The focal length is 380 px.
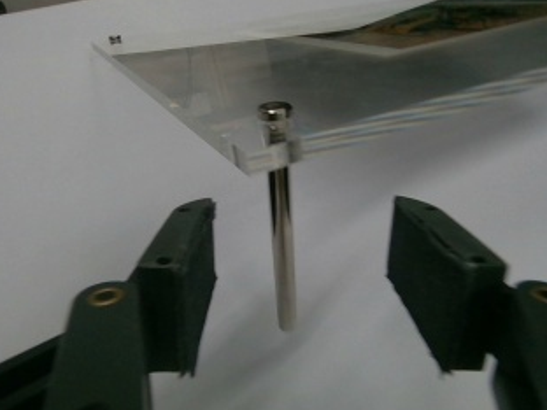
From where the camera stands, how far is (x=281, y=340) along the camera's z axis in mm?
132

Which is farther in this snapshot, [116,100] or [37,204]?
[116,100]

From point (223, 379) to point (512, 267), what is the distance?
0.411 ft

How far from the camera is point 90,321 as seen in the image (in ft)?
0.19

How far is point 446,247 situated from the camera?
0.07 m

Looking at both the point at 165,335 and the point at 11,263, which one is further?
the point at 11,263

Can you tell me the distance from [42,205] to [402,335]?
0.524 ft

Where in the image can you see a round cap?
[274, 113]

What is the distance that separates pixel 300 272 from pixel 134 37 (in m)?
0.24

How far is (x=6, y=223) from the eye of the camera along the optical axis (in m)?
0.16

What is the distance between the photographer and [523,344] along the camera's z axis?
2.30 inches

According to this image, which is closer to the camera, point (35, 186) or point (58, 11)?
point (35, 186)

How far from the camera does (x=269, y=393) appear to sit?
12.0cm

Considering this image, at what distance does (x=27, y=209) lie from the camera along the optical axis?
0.545ft

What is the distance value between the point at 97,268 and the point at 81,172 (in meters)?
0.06

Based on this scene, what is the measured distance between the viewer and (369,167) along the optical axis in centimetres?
19.9

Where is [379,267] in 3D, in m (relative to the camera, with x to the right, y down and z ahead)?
(0.043, 0.025, 0.156)

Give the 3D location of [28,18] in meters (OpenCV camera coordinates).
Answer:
(-0.200, -0.153, 0.304)

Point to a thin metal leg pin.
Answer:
(283, 249)
